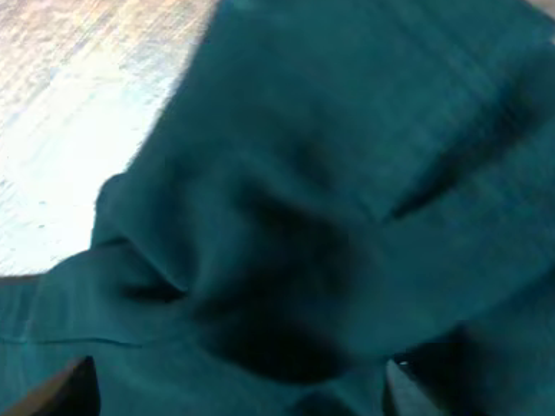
Seen from the camera, the point at (376, 246) lies at a depth of 10.6 cm.
In this photo, of the point at (98, 55) and the point at (453, 111), the one closer to the camera is the point at (453, 111).
The estimated depth of the point at (254, 139) from the camera is 11.3 cm.
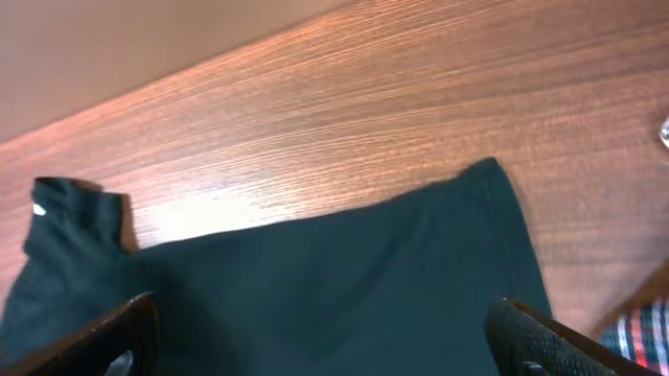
Seen from the camera, the point at (352, 28) lies at a depth of 29.5 cm.
In this photo, of the point at (517, 150) and the point at (69, 285), the one closer to the camera is the point at (517, 150).
The estimated depth of the point at (148, 248) from the camera is 33.6 cm.
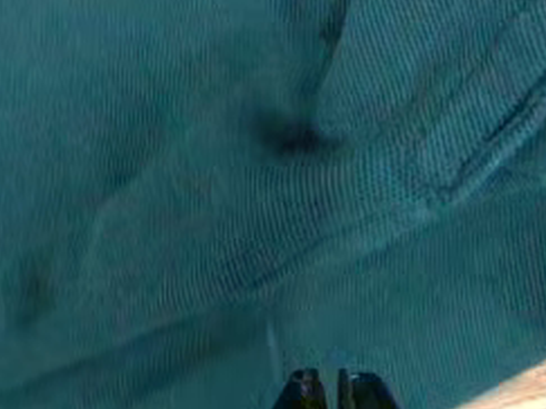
Seen from the camera, the point at (333, 50) lies at a depth of 13.8 cm.
The estimated depth of the point at (252, 304) from the camera is 15.4 cm.
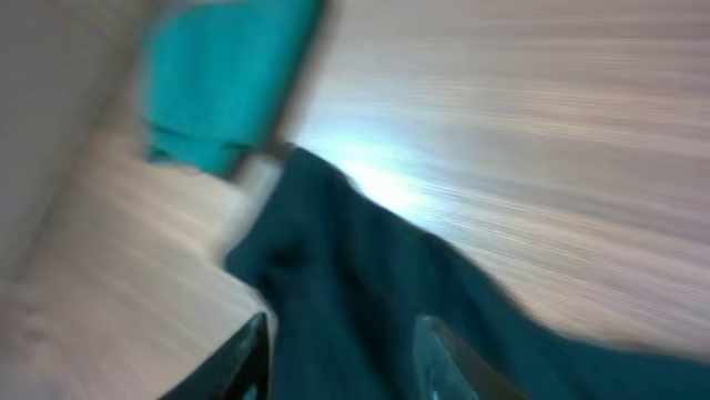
Seen from the camera, the point at (350, 201) lies at a depth of 32.6 cm.
The estimated depth of the point at (627, 33) from the camera is 25.8 cm.
